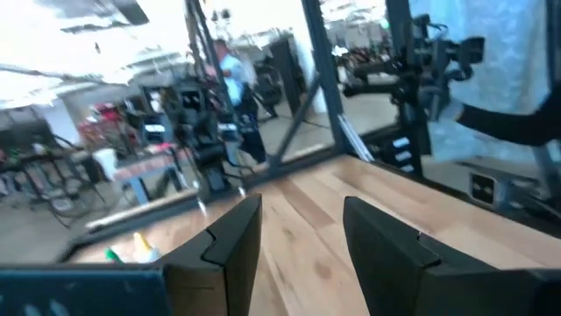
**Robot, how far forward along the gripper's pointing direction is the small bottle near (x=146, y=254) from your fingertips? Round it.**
8 in

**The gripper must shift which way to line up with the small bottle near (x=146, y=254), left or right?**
left

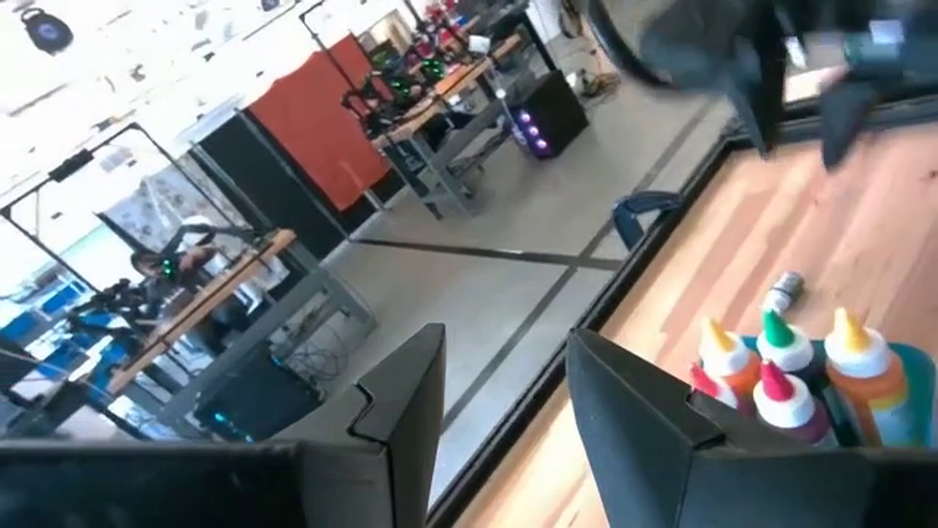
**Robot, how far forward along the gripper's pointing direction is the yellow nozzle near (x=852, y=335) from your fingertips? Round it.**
5 in

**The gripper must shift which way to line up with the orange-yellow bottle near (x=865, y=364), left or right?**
right

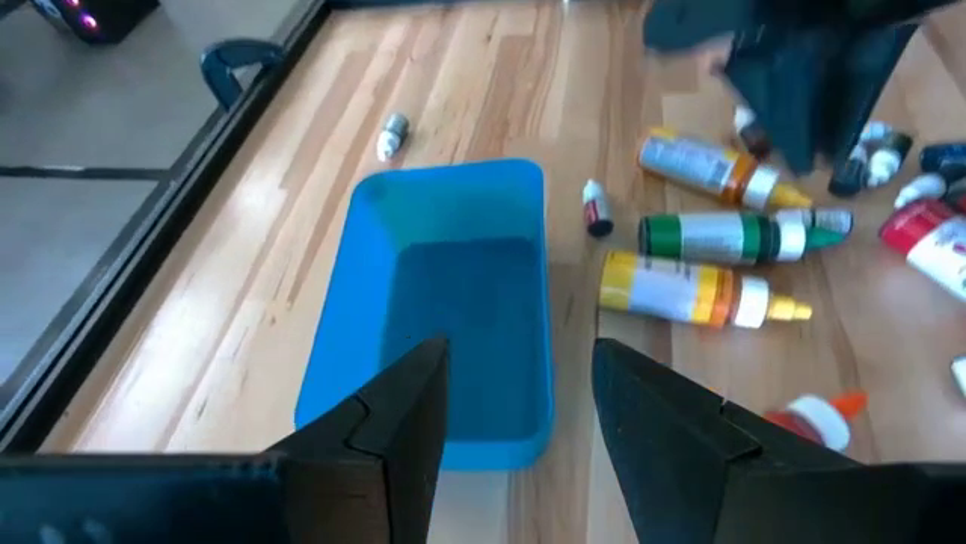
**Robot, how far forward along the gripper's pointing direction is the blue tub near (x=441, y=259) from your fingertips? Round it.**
10 in

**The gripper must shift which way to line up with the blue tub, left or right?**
left

